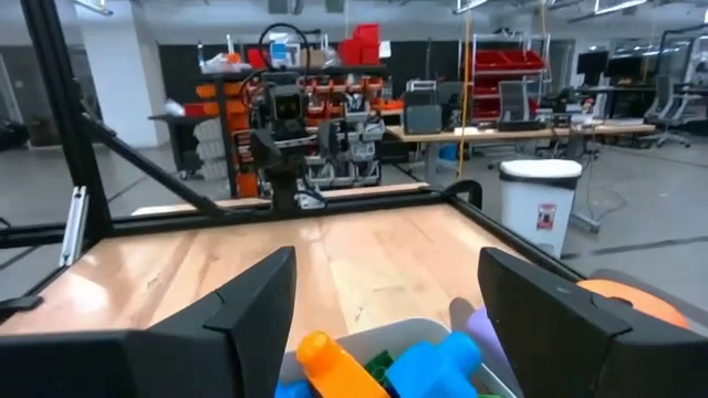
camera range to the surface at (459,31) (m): 4.98
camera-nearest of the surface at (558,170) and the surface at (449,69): surface at (558,170)
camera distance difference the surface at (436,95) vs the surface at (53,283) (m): 1.86
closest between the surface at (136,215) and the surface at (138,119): surface at (136,215)
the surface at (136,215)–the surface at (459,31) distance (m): 5.23
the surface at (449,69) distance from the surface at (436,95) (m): 2.96
